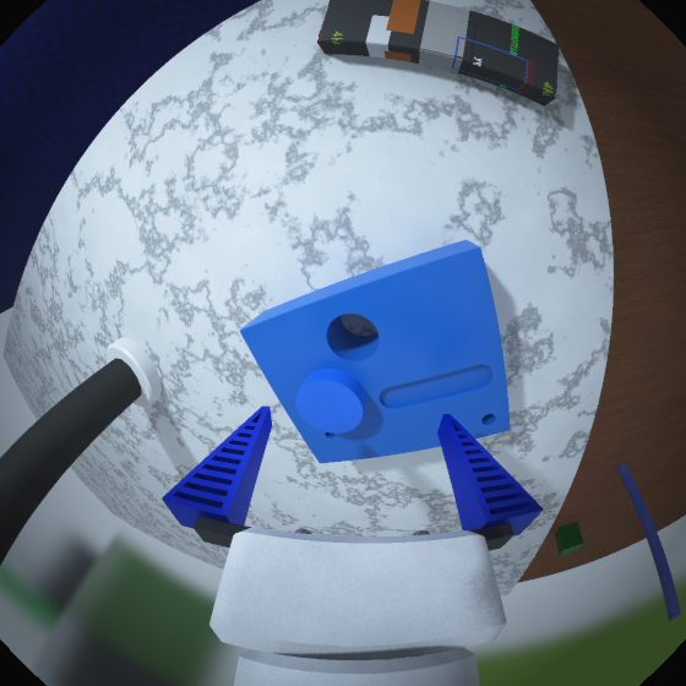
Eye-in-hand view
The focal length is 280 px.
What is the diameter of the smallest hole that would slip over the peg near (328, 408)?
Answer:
1.7 in
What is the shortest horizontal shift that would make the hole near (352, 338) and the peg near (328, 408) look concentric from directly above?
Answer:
1.8 in
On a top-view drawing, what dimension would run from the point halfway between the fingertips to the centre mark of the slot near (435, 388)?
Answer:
1.7 in
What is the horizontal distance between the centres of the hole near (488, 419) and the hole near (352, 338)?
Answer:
4.2 in
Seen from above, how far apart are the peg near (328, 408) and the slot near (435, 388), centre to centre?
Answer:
2.6 in
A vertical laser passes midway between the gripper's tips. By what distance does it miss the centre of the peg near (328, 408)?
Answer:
1.1 in
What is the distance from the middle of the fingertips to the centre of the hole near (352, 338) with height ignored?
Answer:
1.1 in
